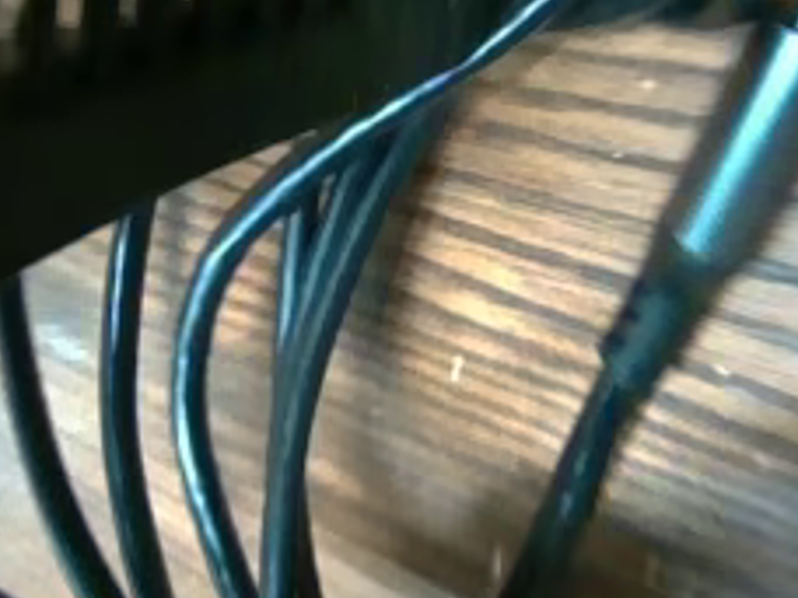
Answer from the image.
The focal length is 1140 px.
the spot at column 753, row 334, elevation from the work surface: 0.0 centimeters.
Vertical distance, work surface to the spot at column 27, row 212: 5.9 centimeters.
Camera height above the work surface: 10.7 centimeters.
